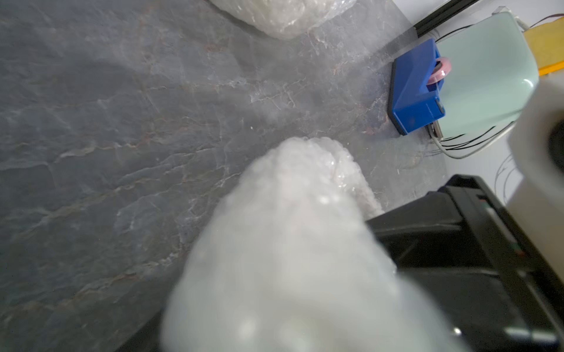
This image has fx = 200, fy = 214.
(1) Sideways, where's the bubble wrap at (285, 18) compared to the fingertips in m?
Solution: right 0.003
(2) Tool tip moves 0.16m along its heading. Still short of the bubble wrap at (285, 18) afterwards?
Solution: no
(3) by how far is the bubble wrap at (285, 18) above or below the gripper axis in the wrist cam image
Answer in m.
Solution: up 0.114
